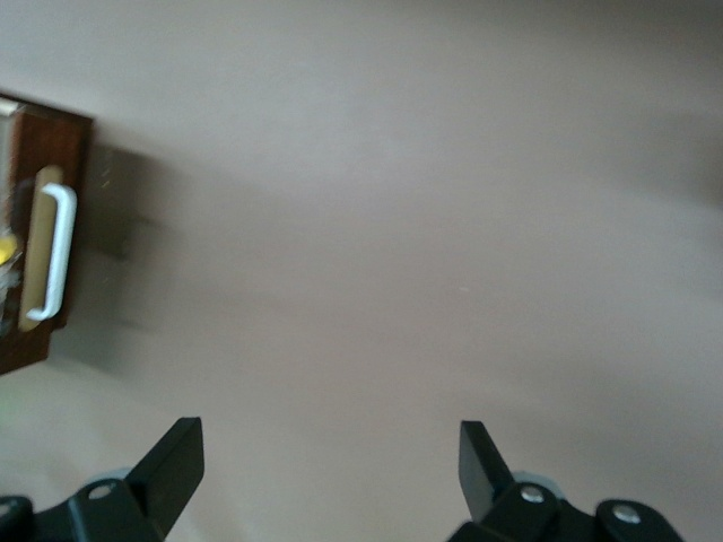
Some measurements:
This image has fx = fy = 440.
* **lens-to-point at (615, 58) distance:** 49 cm
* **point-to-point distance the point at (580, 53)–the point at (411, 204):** 26 cm
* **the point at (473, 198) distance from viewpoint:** 55 cm
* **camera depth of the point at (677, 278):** 51 cm
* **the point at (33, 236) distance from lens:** 51 cm
